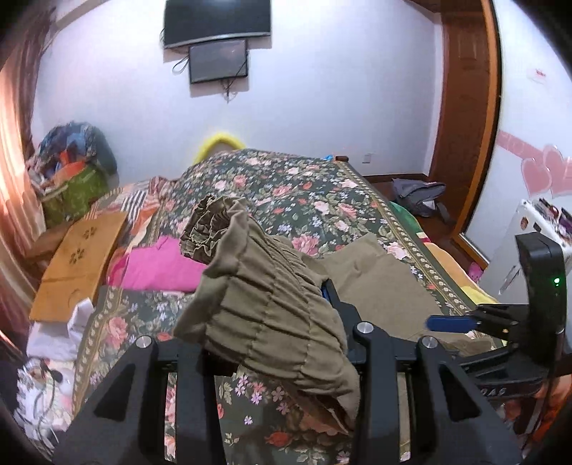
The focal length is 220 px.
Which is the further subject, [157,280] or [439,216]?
[439,216]

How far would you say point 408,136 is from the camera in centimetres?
184.9

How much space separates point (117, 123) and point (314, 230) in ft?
5.513

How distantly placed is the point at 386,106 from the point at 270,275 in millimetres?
2117

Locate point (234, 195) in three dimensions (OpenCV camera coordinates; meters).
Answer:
(-0.168, -0.112, 0.681)

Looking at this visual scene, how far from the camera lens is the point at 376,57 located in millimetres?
1313

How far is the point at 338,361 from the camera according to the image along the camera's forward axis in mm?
67

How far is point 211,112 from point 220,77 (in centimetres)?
27.3

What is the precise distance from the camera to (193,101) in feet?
4.108

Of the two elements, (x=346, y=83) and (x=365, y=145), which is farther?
(x=365, y=145)

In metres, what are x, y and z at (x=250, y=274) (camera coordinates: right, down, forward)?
(-0.012, 0.015, 0.072)

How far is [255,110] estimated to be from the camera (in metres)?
1.419

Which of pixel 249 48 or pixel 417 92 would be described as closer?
pixel 249 48

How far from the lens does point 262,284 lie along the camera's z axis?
0.073 m

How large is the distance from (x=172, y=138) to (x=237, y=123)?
500mm

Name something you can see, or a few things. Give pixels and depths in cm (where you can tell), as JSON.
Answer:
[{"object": "wooden lap tray", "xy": [78, 258]}, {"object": "wooden door", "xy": [464, 118]}, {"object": "grey bag", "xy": [418, 197], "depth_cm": 143.5}, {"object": "pink garment", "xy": [157, 265], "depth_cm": 39.8}]

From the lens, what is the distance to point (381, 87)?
1491 mm

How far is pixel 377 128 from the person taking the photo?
1727 mm
